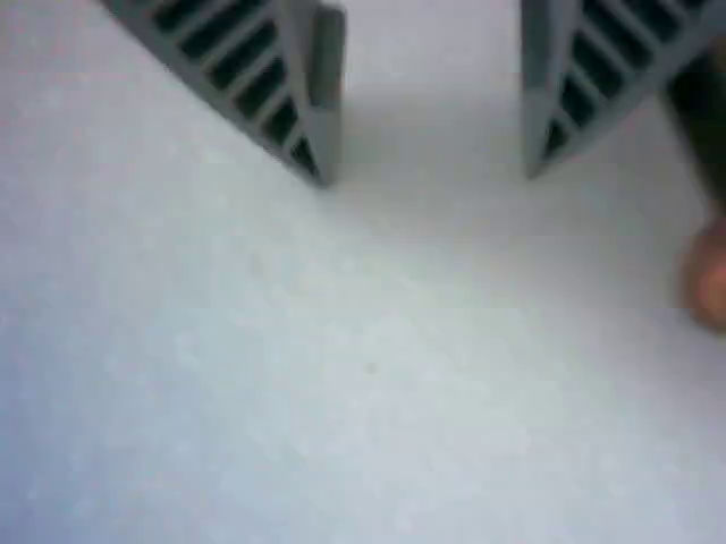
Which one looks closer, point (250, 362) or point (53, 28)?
point (53, 28)

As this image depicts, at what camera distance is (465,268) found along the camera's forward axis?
0.13 meters

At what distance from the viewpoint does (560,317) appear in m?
0.14

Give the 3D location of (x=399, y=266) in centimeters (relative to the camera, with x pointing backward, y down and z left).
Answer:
(-13.3, -0.1, -1.0)

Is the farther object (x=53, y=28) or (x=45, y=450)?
(x=45, y=450)

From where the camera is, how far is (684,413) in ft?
0.54

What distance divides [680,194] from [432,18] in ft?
0.25

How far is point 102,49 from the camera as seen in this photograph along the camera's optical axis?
0.11 metres

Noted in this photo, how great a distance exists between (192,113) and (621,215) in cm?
10.6

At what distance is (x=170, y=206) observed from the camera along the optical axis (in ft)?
0.40

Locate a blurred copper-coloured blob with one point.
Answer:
[710,288]

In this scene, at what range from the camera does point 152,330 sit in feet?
0.45

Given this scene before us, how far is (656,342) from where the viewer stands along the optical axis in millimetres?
150

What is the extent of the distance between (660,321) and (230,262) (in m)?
0.12

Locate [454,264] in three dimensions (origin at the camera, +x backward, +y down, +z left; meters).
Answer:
(-0.134, -0.002, -0.024)

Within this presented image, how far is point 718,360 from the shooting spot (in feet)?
0.51

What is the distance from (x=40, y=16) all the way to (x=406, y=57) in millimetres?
75
